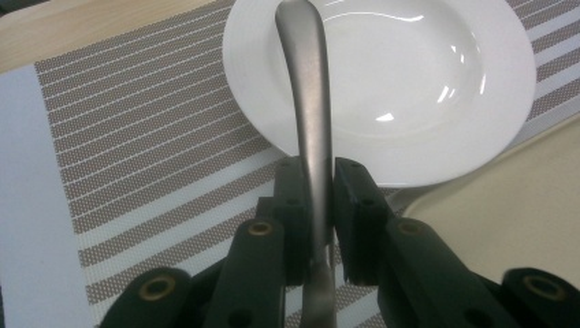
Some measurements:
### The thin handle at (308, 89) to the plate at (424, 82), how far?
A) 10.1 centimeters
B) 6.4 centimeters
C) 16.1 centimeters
C

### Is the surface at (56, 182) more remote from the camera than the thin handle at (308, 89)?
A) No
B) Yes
B

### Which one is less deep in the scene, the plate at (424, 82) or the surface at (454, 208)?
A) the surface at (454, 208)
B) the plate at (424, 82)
A

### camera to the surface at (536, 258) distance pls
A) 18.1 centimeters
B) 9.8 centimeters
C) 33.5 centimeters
A

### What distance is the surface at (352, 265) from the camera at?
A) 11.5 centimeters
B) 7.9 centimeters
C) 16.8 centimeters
B

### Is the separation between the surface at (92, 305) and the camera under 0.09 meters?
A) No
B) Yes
A

